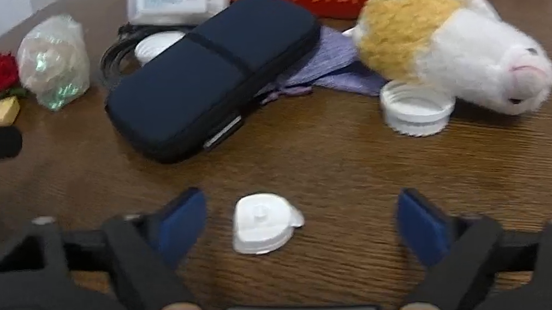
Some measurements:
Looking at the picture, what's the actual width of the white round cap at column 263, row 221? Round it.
3 cm
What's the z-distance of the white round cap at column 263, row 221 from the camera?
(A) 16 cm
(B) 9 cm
A
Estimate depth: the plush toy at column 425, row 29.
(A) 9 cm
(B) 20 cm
B
